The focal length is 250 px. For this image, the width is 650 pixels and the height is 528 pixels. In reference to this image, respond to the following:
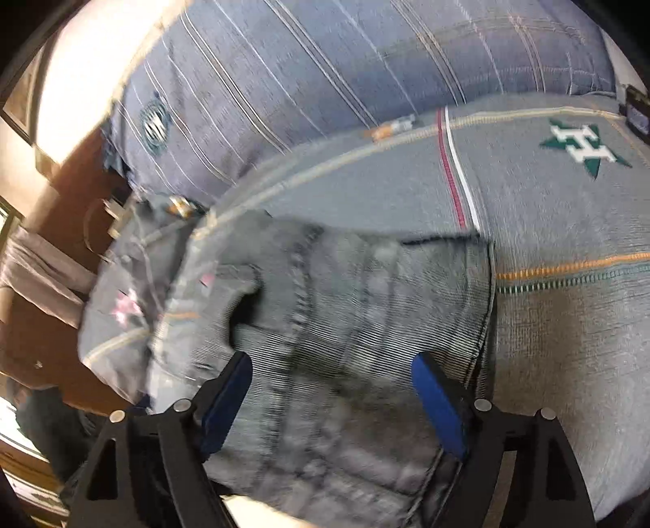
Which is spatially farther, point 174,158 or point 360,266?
point 174,158

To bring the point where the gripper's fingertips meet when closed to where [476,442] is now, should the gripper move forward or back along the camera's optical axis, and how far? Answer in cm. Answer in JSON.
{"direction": "back", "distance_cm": 7.5}

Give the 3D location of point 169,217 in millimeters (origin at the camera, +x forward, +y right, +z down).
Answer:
(493, -380, -167)

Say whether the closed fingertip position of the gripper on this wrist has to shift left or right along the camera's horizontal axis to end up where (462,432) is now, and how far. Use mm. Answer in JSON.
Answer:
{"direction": "right", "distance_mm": 42}

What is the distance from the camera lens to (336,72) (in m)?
0.27

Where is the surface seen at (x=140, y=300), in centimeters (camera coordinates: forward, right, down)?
(40.9, -38.5, 2.6)

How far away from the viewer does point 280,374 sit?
0.469 ft

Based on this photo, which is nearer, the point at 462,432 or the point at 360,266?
the point at 462,432

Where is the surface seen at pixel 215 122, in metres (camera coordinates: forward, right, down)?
(0.362, -0.212, -0.311)

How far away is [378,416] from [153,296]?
1.646ft

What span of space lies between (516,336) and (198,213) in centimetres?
64.4

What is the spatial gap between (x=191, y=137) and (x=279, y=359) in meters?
0.50

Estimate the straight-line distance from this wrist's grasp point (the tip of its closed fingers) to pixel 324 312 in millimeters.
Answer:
33

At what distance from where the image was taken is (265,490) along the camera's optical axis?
108mm

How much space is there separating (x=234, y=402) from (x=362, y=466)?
0.08m

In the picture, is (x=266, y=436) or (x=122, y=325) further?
(x=122, y=325)

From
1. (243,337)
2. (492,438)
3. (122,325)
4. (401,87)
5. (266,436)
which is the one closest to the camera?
(492,438)

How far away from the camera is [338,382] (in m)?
0.14

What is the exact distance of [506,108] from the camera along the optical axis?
0.15 meters

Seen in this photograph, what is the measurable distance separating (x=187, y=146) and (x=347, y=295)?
0.51m

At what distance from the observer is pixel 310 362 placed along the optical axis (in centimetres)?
14.3

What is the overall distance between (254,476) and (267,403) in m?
0.05

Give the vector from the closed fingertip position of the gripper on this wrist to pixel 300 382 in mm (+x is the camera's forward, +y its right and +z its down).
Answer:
(9, -17, 19)

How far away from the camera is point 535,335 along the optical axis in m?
0.10

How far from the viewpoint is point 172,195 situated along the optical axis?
1.685 feet

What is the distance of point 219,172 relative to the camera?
0.46 m

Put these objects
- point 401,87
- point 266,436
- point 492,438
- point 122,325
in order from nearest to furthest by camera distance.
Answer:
point 492,438 < point 266,436 < point 401,87 < point 122,325
